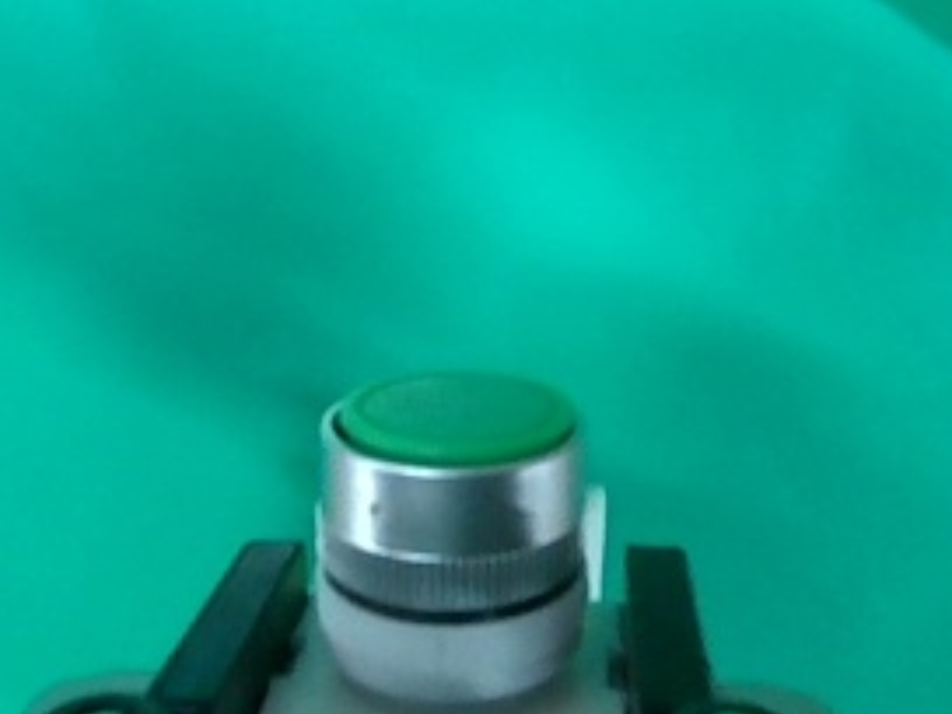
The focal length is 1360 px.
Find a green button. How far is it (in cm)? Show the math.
Position in the image: (435, 418)
Endpoints: (341, 421), (572, 421)
Size in pixels = 572 - 341 = 231 px
Actual size ≈ 2.4 cm
Depth = focal length × actual size / size in pixels = 1360 × 2.4 / 231 = 14.1 cm
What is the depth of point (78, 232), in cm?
22.9
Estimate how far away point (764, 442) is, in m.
0.228
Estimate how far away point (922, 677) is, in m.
0.238
